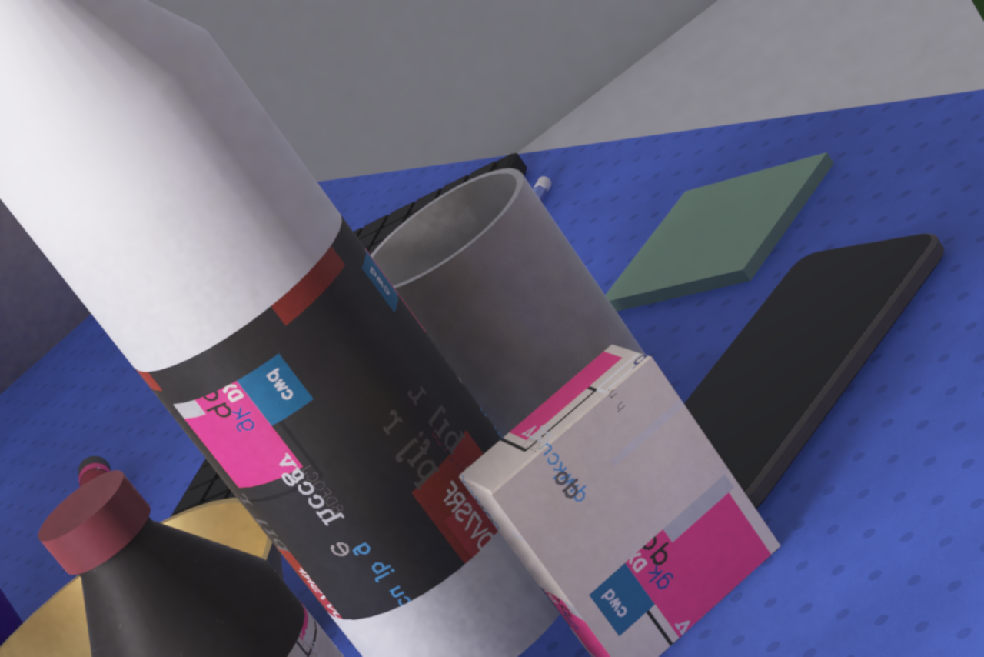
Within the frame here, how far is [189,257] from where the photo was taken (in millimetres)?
689

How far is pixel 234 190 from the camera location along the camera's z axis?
692mm

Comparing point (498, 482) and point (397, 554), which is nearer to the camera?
point (498, 482)

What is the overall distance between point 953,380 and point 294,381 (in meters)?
0.22

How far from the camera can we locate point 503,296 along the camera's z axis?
80.7 cm

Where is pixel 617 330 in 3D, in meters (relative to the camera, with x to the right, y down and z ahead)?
(0.049, 0.001, 0.842)

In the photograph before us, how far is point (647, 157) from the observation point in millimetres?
1096

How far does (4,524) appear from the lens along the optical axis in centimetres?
122.1

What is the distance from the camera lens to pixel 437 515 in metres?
0.73

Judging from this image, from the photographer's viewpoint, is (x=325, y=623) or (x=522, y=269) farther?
(x=325, y=623)

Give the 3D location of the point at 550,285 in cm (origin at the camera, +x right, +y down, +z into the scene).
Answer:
(2.2, -1.6, 81.7)

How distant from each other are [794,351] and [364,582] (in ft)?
0.61

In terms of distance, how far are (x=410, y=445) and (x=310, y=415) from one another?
3.7 centimetres

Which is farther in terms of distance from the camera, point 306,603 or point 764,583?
point 306,603

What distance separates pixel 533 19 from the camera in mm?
3597

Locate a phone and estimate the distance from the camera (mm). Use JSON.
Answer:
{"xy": [805, 353], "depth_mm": 794}

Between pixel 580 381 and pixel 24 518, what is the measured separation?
1.959 ft

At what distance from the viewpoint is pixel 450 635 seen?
74.5cm
